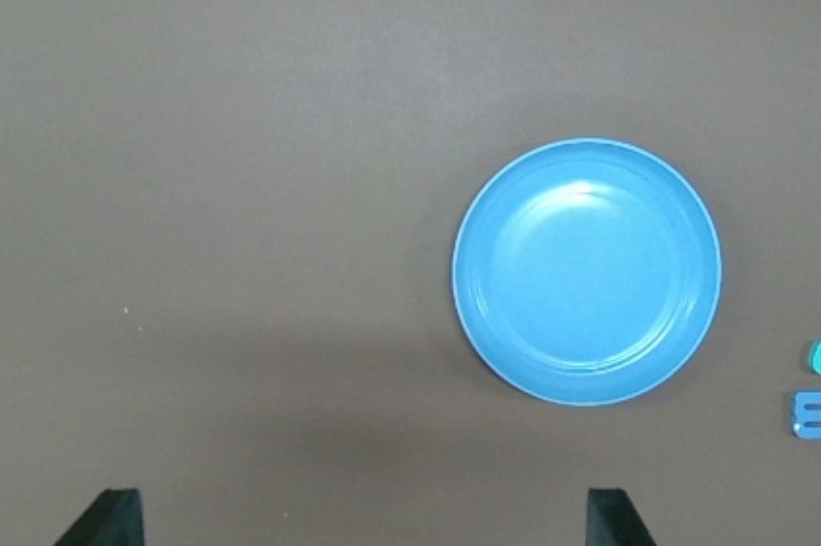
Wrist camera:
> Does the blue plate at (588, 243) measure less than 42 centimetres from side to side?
yes
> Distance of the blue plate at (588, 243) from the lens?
56.3 centimetres
